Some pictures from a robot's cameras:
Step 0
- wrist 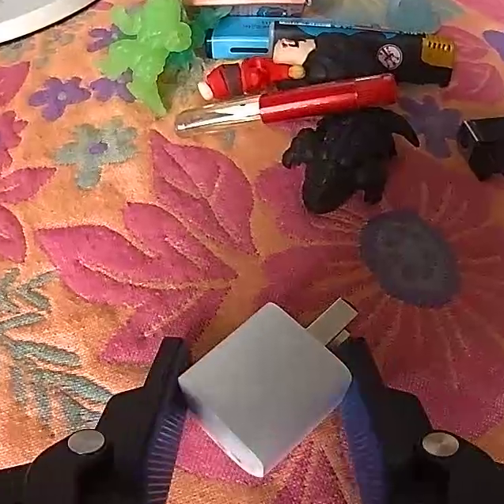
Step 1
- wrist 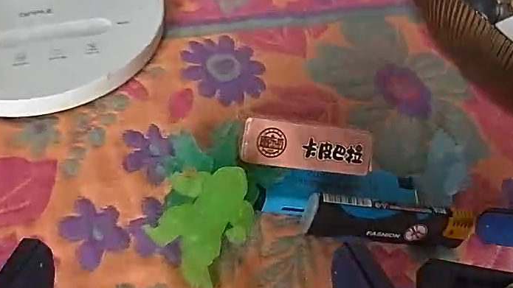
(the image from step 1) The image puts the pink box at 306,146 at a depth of 181 mm.
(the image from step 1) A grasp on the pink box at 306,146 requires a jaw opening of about 19 mm.
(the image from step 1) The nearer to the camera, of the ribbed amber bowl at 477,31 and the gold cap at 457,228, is the gold cap.
